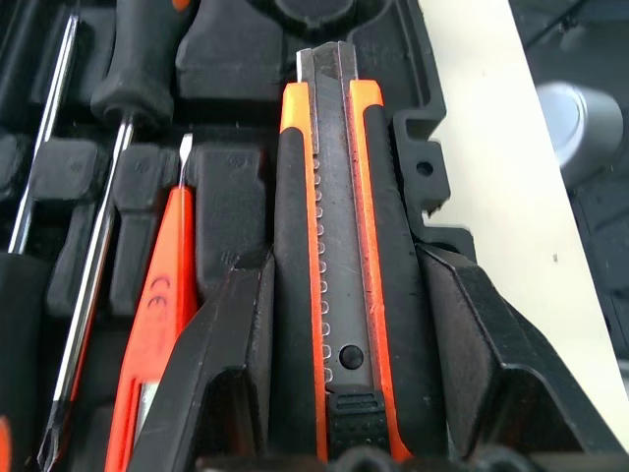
> Point <346, 212> is how far from the camera, in cm? Roughly is fine.
9 centimeters
> Point <341, 449> is how far from the camera, in cm? Roughly is fine.
7 centimeters
> Point <50, 428> is how far from the camera, in cm? Roughly is fine.
9 centimeters
